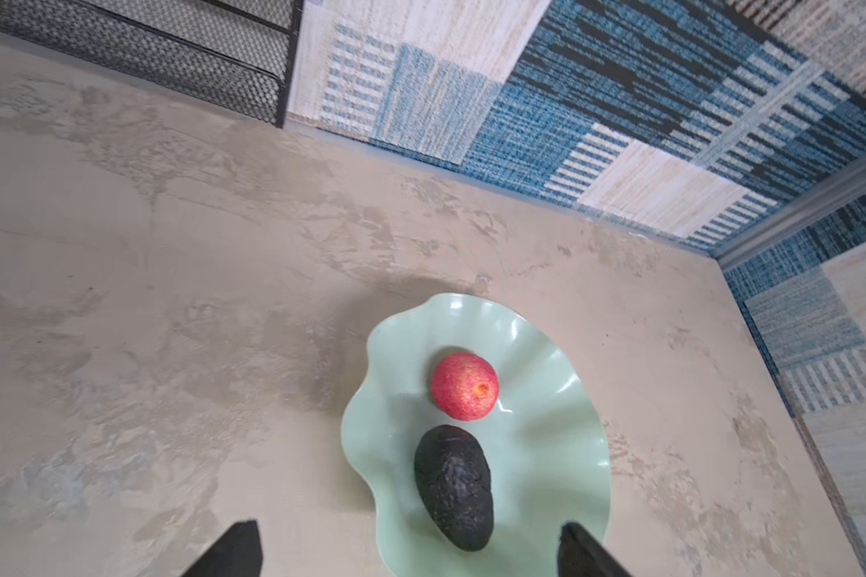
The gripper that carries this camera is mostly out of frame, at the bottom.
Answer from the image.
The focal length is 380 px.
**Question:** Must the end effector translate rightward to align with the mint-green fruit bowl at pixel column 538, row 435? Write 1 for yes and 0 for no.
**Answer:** 1

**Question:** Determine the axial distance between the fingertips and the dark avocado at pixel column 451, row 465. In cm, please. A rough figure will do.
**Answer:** approx. 14 centimeters

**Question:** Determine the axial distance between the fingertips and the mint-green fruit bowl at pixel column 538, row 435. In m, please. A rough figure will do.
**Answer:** approx. 0.21 meters

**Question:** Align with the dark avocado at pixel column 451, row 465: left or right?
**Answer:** right

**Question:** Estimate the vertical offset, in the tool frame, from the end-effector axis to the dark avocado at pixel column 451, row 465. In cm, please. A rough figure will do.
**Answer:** down: 11 centimeters

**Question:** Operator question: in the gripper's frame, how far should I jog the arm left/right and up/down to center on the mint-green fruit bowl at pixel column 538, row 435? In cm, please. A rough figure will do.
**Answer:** right: 13 centimeters, down: 15 centimeters

